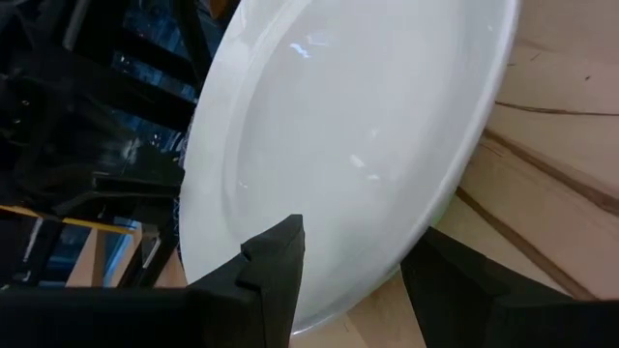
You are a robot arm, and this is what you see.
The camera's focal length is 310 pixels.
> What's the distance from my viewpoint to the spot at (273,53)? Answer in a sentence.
From where the picture was taken, the spot at (273,53) is about 0.229 m away.
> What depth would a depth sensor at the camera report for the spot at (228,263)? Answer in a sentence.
From the lens, the spot at (228,263) is about 0.071 m away.
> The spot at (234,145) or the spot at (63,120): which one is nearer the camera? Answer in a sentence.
Of the spot at (234,145) and the spot at (63,120), the shallower in depth is the spot at (63,120).
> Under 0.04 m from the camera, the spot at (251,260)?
No
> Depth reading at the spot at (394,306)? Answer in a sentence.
Relative to the camera, the spot at (394,306) sits at a depth of 0.168 m.
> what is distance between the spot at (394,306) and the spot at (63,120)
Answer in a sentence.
The direct distance between the spot at (394,306) and the spot at (63,120) works out to 0.200 m.
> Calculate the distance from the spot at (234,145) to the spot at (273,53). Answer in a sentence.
The distance separating the spot at (234,145) and the spot at (273,53) is roughly 0.074 m.
